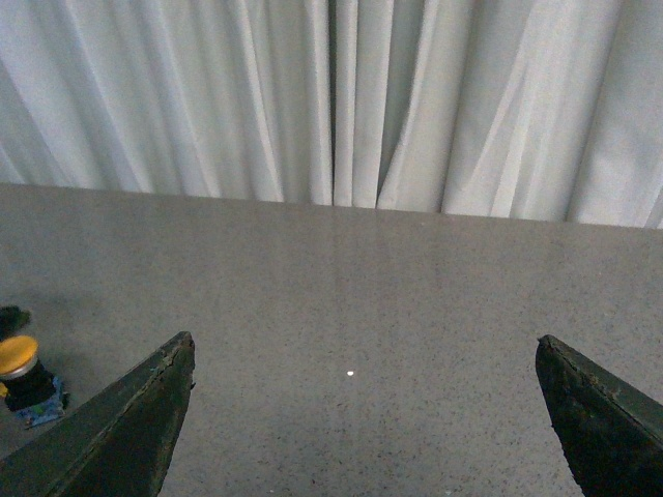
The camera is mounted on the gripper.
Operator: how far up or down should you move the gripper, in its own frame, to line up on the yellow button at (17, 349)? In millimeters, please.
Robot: 160 millimeters down
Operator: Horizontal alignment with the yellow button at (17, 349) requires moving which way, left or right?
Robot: left
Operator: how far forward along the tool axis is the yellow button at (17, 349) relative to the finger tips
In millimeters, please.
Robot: 167 millimeters
